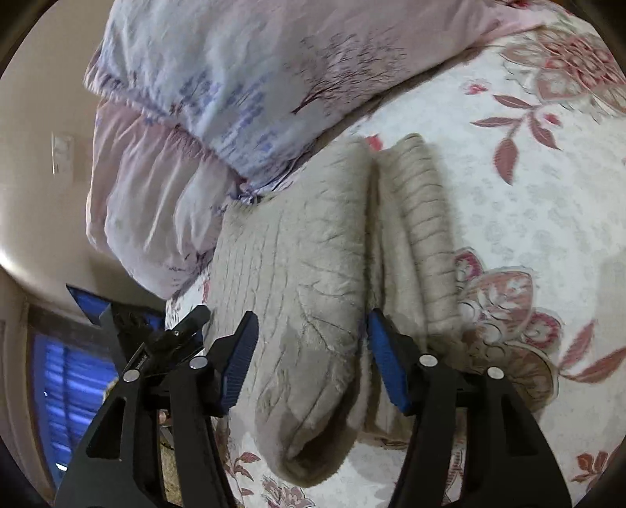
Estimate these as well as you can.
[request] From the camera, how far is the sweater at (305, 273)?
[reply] 5.7 in.
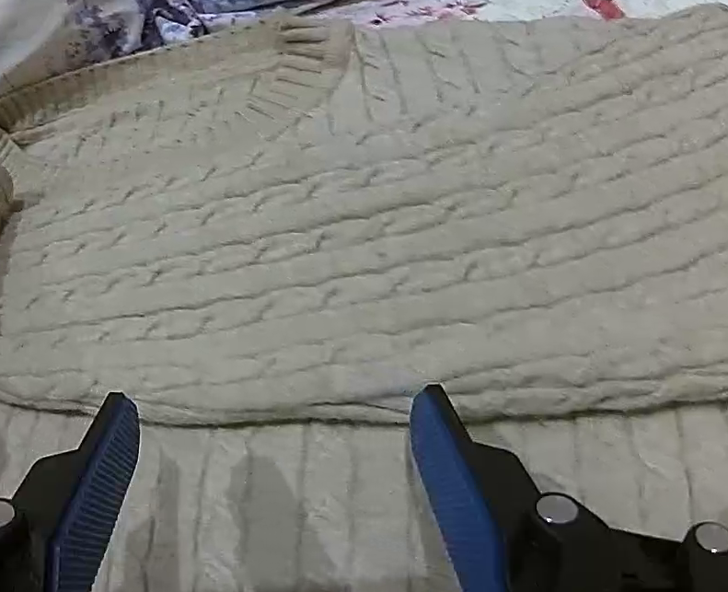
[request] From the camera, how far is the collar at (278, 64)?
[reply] 9.1 in.
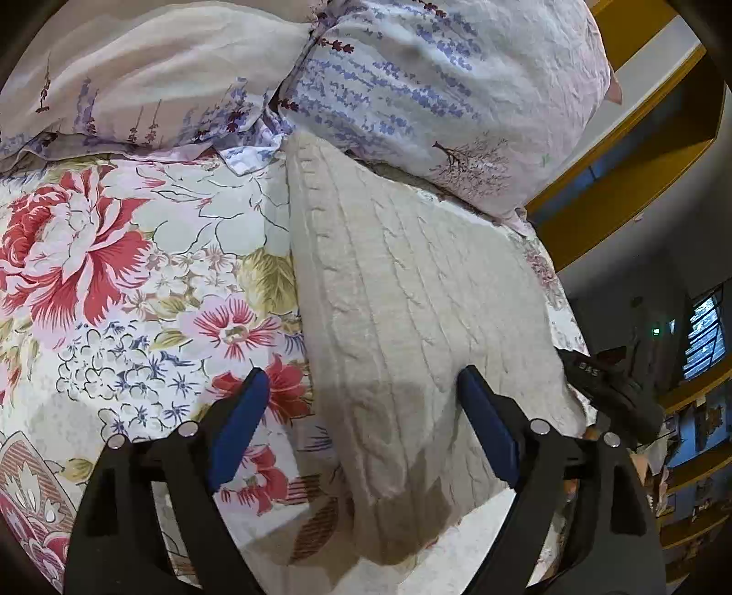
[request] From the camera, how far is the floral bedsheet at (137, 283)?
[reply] 4.0 in.
